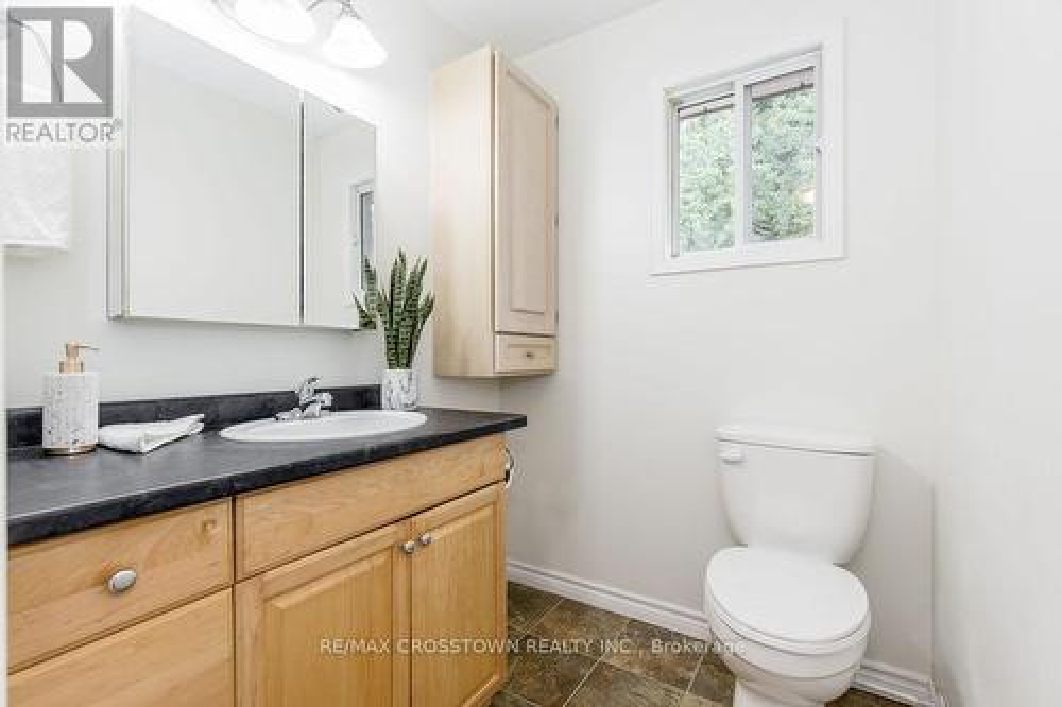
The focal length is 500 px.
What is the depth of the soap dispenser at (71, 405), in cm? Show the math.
Edges: (69, 342), (69, 455)
True span ≈ 21.2 cm
Apparent span = 455 − 342 = 113 px
Depth = focal length × true span / apparent span = 500 × 21.2 / 113 = 93.8 cm
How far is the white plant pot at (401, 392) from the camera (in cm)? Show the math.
Edges: (399, 368), (399, 410)
True span ≈ 13.5 cm
Apparent span = 410 − 368 = 42 px
Depth = focal length × true span / apparent span = 500 × 13.5 / 42 = 160.7 cm
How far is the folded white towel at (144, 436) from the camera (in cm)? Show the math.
Edges: (97, 442), (203, 429)
True span ≈ 20.7 cm
Apparent span = √((203 − 97)² + (442 − 429)²) = 107 px
Depth = focal length × true span / apparent span = 500 × 20.7 / 107 = 96.7 cm
